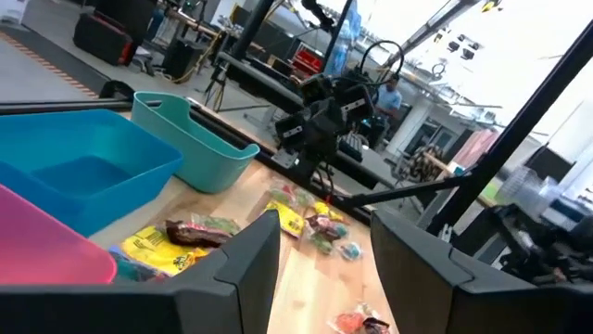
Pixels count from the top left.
In this photo, of the spot at pixel x=129, y=246 and the spot at pixel x=405, y=121, the one closer to the camera is the spot at pixel x=129, y=246.
The picture puts the spot at pixel x=44, y=82 at a depth of 8 ft.
The range from the camera to the spot at pixel x=422, y=110 is 14 ft.
The picture puts the spot at pixel x=464, y=110 at a depth of 14 ft.
